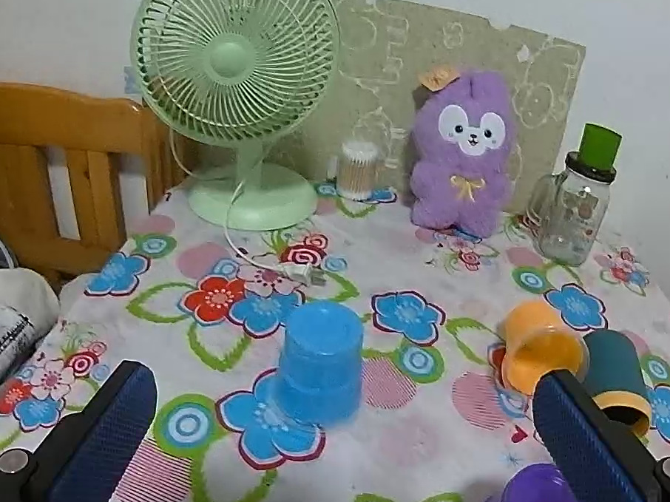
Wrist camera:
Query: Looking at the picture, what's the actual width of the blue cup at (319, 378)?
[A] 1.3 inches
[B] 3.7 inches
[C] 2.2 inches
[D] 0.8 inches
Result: [C] 2.2 inches
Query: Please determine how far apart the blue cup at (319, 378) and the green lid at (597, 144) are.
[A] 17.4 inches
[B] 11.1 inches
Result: [A] 17.4 inches
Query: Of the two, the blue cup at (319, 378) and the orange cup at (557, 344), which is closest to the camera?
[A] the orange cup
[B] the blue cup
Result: [B] the blue cup
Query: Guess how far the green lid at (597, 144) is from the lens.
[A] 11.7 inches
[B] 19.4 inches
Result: [B] 19.4 inches
